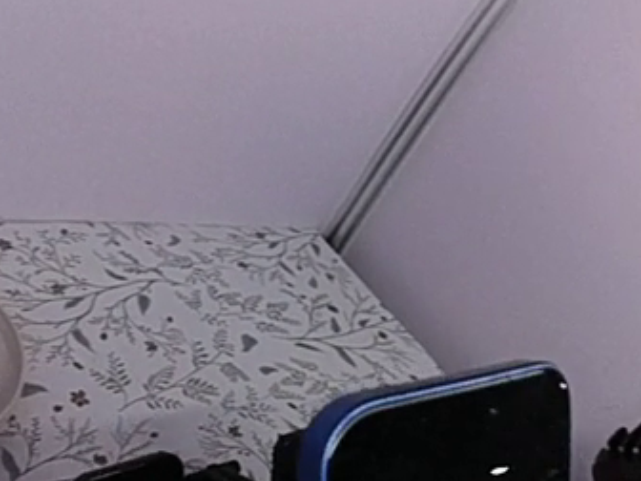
the point at (x=199, y=107) camera range: 702 mm
estimated 3D distance, the point at (x=187, y=420) to the point at (x=128, y=153): 296 mm
the point at (x=65, y=294) camera depth: 590 mm
closer one (the point at (x=357, y=199), the point at (x=128, y=153)): the point at (x=128, y=153)
distance between the point at (x=199, y=107) and the point at (x=357, y=199): 345 mm
estimated depth of the point at (x=300, y=109): 794 mm
